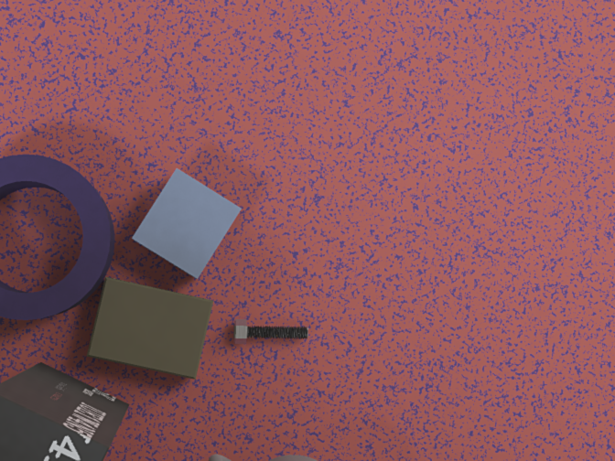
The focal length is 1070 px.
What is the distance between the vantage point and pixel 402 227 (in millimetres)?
805

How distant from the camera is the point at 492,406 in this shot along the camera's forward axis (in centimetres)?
80.5

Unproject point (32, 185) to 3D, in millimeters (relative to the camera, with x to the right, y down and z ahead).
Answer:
(-195, -32, 759)

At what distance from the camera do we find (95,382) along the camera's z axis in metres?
0.77

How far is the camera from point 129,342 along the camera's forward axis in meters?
0.74

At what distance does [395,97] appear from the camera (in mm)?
809

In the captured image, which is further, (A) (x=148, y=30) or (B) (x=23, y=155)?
(A) (x=148, y=30)

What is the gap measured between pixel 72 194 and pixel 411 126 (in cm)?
25.7

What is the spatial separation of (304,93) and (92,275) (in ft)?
0.68

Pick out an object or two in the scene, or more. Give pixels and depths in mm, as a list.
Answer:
- bolt (266, 332): 777 mm
- block (150, 327): 747 mm

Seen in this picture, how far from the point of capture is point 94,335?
2.436 feet

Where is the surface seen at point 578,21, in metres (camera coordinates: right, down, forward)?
(0.210, -0.162, 0.829)

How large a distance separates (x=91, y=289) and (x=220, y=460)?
145mm

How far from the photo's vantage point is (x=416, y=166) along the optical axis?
0.81 m

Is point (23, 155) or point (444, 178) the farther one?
point (444, 178)

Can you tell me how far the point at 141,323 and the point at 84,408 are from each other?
0.10m

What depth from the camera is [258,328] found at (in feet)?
2.55
